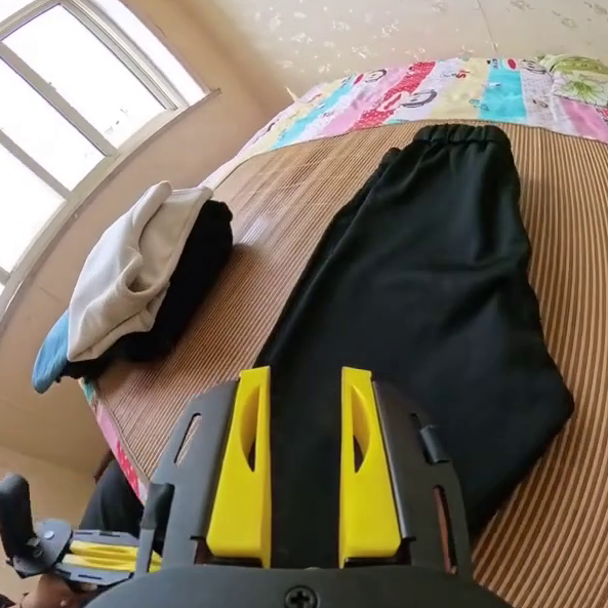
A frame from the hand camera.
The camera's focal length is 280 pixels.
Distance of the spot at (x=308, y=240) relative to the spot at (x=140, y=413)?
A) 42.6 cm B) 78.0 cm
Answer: A
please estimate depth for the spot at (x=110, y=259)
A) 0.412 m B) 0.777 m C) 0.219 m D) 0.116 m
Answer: A
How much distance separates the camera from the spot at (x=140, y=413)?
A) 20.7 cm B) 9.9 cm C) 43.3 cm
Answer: C
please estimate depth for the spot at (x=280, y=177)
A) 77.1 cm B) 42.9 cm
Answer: A
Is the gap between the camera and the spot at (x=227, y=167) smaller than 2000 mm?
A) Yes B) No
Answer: A
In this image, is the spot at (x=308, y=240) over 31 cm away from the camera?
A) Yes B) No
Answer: A
